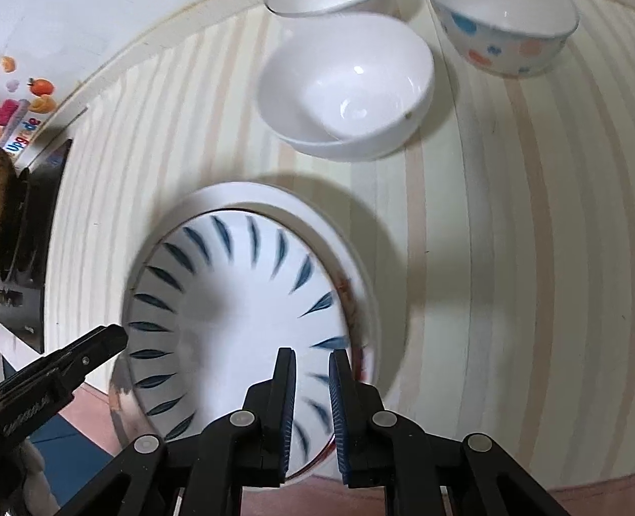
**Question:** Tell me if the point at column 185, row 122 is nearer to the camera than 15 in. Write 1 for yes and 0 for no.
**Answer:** 1

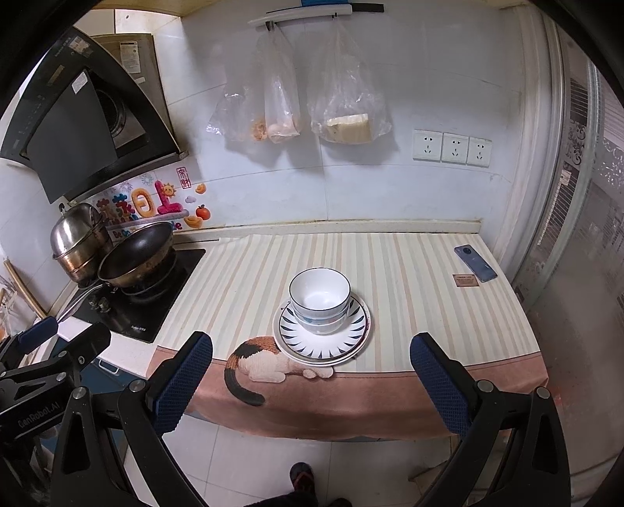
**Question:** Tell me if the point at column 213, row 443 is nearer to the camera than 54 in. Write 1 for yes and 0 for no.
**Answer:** 1

